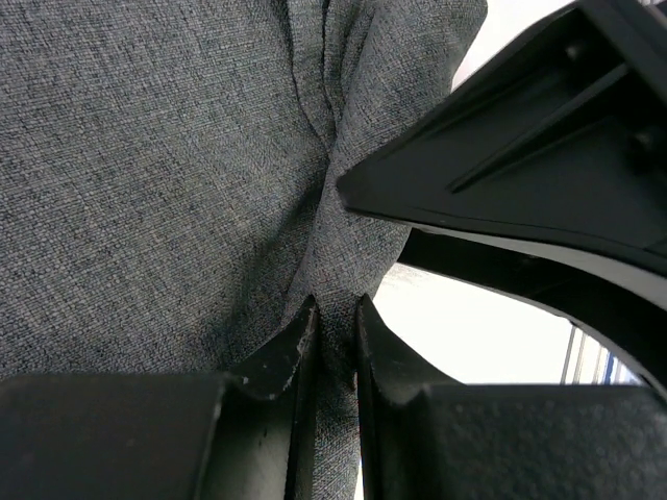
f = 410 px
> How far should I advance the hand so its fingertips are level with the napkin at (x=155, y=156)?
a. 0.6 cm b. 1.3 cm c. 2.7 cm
c
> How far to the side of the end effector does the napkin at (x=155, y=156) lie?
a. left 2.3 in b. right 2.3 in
a
